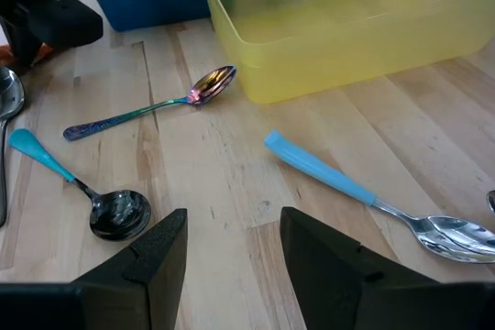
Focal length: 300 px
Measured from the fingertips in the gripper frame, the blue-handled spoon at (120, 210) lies 7.1 cm left, 4.3 cm down and 8.8 cm forward.
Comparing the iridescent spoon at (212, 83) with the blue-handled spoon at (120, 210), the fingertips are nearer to the blue-handled spoon.
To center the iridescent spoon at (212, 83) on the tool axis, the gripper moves 0.7 cm left and 3.4 cm up.
